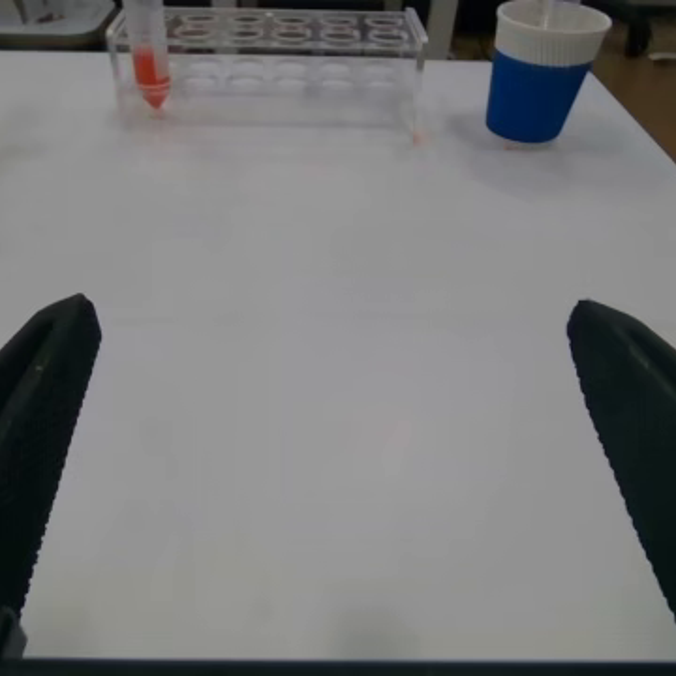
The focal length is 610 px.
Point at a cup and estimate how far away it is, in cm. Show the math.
Pixel: (541, 55)
Opposite edges: (493, 66), (583, 77)
Span in the image = sqrt((583 - 493)**2 + (77 - 66)**2) = 91 px
Physical span ~ 6.4 cm
Depth = focal length * physical span / span in the image = 610 * 6.4 / 91 = 42.9 cm
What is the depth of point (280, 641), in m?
0.22
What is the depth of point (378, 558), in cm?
24.0
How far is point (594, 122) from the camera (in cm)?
52.0
